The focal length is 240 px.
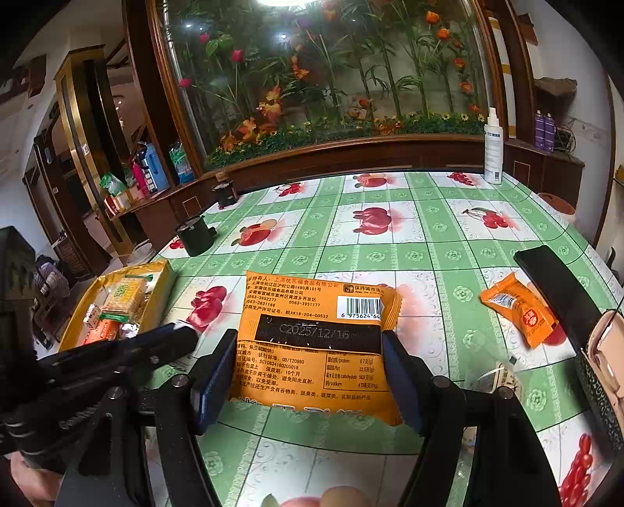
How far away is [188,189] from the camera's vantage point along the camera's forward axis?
1.33 m

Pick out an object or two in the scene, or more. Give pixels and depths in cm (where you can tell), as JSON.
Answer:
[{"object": "small orange sachet", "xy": [519, 308]}, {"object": "white spray bottle", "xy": [492, 150], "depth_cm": 35.2}, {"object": "black phone-like slab", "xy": [558, 289]}, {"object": "barcode", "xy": [359, 307], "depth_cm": 11.8}]

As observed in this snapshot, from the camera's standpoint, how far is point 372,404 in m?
0.09

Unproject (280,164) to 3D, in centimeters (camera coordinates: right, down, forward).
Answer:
(-15.0, -56.9, 120.8)

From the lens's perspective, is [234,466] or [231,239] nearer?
[234,466]

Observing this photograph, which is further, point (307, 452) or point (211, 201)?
point (211, 201)

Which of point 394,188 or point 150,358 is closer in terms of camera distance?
point 150,358

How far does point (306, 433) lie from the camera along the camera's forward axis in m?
0.15

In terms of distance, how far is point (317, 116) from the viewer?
1.09 m

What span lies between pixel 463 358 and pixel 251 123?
1372 millimetres

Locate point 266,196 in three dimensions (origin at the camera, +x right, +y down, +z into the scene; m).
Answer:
(-0.106, -0.184, 0.584)

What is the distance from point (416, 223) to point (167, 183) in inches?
64.87

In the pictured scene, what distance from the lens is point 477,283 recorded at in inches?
8.57

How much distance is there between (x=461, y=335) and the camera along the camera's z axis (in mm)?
179

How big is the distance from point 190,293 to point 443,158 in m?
1.26

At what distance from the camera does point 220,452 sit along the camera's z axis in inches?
5.64

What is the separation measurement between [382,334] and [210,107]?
5.054ft

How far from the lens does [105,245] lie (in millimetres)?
2865
